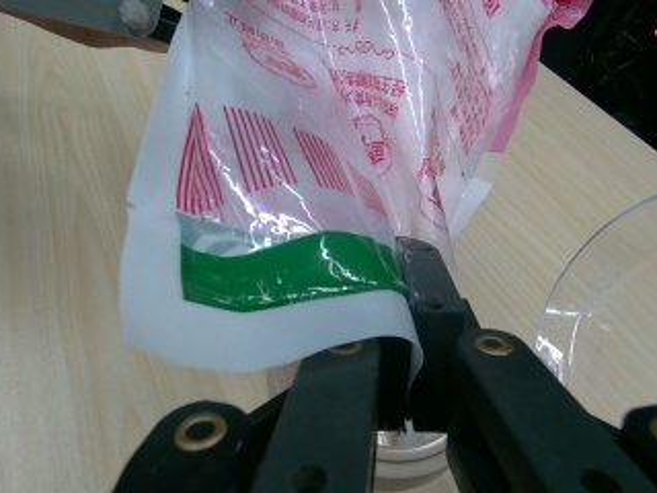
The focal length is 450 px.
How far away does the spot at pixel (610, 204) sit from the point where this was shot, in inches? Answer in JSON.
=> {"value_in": 15.0}
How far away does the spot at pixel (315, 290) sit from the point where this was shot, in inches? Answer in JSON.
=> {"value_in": 3.1}
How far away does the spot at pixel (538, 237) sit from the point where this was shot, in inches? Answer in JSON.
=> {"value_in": 13.3}
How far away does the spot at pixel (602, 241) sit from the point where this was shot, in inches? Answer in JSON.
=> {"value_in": 5.3}
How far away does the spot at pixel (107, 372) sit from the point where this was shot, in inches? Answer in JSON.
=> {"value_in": 9.0}
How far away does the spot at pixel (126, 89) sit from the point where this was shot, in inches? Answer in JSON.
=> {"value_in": 14.9}
